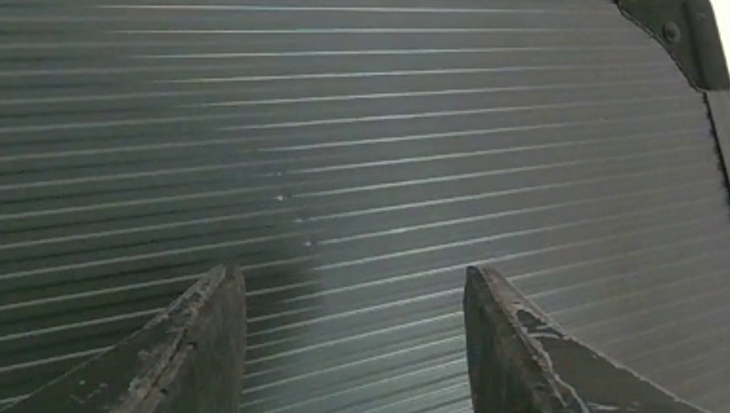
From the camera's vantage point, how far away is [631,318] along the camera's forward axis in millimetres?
210

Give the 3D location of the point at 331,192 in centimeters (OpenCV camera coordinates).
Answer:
(-0.7, -0.3, 17.7)

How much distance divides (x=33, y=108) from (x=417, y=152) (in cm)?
8.3

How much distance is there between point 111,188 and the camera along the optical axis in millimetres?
155

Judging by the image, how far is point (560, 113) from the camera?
0.21 m

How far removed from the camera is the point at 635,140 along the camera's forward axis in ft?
0.73

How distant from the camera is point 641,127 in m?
0.23

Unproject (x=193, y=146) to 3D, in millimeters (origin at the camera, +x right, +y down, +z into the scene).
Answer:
(-34, -12, 164)

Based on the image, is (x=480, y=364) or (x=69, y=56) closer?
(x=480, y=364)

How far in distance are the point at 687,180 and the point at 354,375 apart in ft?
0.39

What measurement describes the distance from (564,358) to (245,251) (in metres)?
0.08

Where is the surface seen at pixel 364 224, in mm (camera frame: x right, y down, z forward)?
(0, 4, 179)

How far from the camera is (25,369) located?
0.14 m

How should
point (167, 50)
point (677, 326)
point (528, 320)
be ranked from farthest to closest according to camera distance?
1. point (677, 326)
2. point (167, 50)
3. point (528, 320)

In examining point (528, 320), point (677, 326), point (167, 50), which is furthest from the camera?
point (677, 326)

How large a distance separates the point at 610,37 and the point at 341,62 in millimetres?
86

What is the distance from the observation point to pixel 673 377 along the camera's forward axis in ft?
0.70

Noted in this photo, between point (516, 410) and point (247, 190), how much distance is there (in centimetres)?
8.9

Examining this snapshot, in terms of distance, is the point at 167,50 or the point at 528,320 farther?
the point at 167,50

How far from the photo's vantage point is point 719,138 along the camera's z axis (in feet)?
0.79

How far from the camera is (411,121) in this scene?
0.621 ft

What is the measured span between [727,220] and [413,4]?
114 millimetres

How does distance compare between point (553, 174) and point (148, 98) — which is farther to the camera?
point (553, 174)
